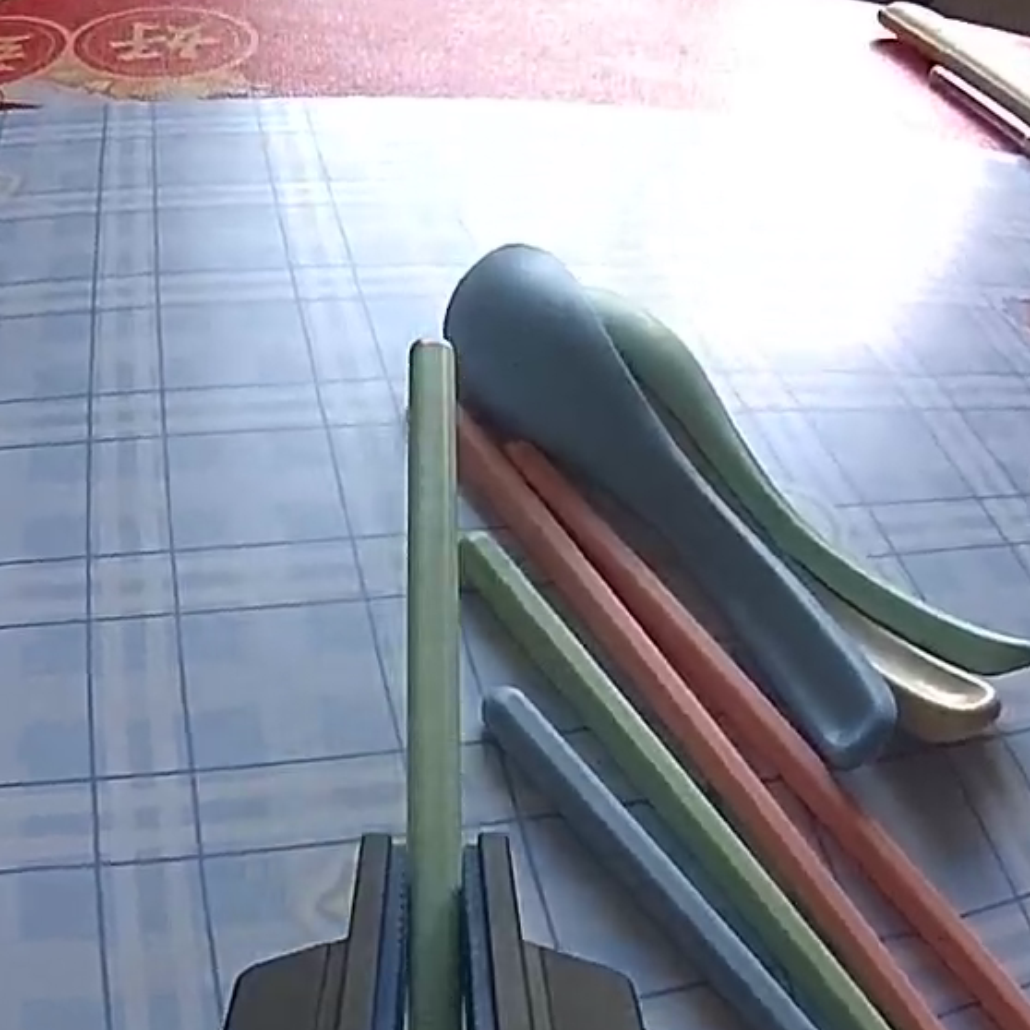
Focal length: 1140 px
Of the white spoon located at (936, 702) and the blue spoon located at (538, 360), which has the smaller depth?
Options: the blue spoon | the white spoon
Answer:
the white spoon
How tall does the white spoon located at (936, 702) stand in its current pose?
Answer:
17mm
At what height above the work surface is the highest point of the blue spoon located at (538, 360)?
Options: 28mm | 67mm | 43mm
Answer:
28mm
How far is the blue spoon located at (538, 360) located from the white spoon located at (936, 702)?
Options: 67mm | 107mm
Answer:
107mm
